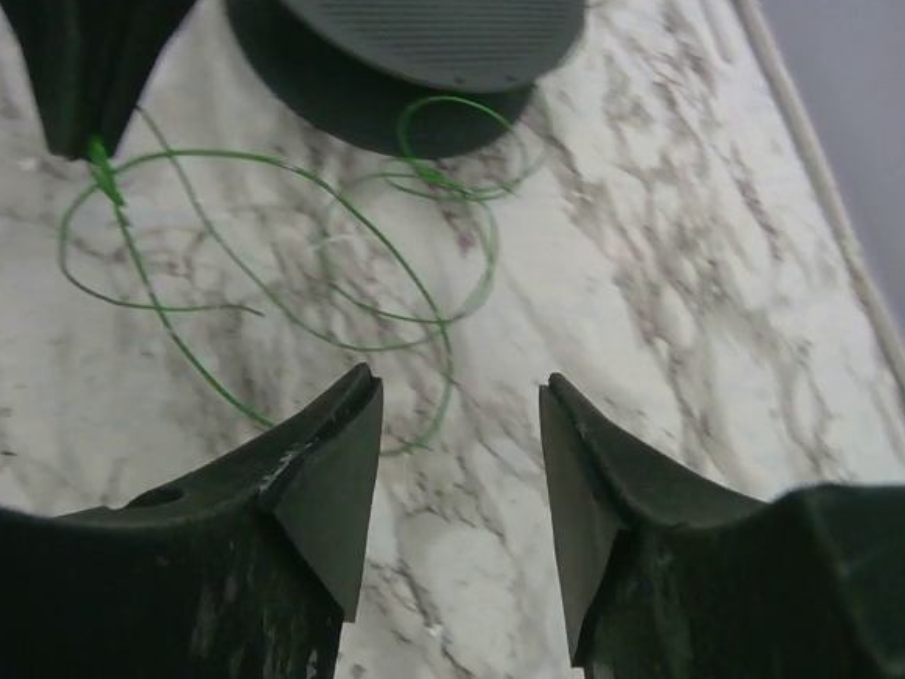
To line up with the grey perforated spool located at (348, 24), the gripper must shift left.
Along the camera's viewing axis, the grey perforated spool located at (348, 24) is 28.4 cm out.
